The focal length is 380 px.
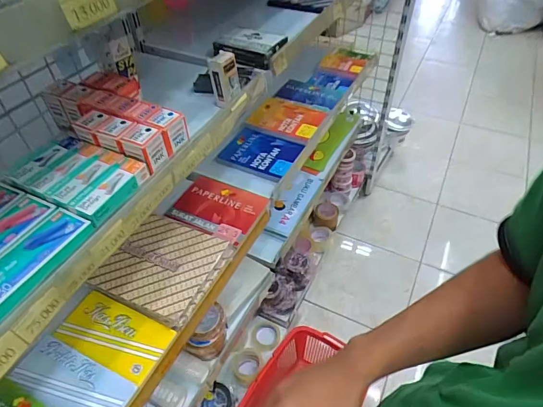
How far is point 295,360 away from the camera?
4.453 feet

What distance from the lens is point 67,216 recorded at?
1.415ft

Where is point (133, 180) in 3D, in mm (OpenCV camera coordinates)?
(-167, -28, 464)

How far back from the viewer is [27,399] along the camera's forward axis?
0.611 meters

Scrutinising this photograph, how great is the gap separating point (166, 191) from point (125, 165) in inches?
2.48

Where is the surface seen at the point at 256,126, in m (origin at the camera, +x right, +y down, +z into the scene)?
(-0.043, -0.228, 1.133)

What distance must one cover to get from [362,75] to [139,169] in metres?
1.121

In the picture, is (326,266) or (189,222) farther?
(326,266)

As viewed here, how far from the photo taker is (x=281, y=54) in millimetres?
732

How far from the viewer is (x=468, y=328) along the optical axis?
0.416 metres

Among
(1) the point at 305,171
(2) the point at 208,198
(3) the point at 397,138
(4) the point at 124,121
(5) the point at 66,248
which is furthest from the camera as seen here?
(3) the point at 397,138

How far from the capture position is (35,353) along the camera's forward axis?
2.201 ft

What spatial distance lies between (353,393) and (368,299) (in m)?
1.180

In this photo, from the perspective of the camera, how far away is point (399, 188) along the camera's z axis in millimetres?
2033

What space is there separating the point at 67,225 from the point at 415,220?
174.4 centimetres

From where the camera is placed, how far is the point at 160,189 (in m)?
0.506

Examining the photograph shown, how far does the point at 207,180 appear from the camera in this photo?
3.264ft

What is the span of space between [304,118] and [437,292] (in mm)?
803

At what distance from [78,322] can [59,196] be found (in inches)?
15.09

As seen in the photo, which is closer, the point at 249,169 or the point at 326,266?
the point at 249,169

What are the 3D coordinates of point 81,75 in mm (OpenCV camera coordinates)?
(-370, -250, 750)

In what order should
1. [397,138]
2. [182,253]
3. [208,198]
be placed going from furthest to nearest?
[397,138] > [208,198] > [182,253]

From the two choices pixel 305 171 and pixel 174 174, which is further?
pixel 305 171
